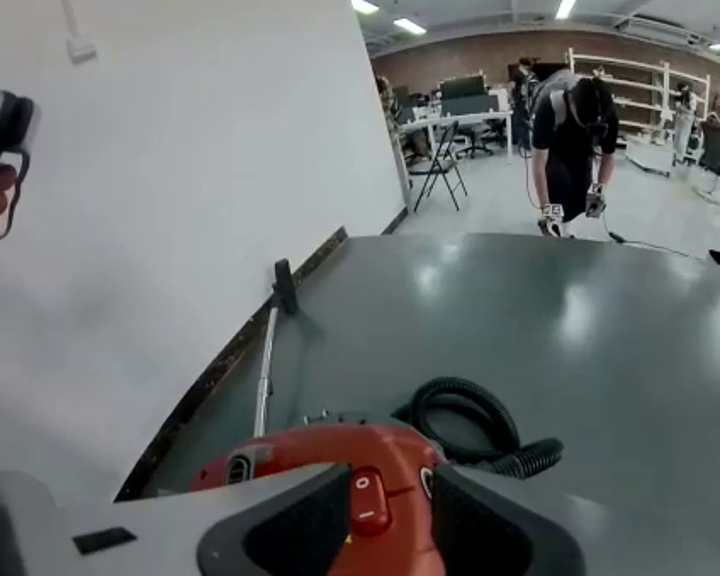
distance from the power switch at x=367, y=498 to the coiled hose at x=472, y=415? It's about 51.2 cm.
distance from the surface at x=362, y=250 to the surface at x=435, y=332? It's about 82.6 cm.
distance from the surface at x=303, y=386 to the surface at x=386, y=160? It's about 202.7 cm.
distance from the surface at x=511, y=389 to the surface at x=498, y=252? It's about 74.5 cm.
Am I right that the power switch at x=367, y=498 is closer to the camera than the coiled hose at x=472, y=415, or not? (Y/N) Y
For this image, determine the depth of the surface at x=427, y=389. 51.0 cm or so.
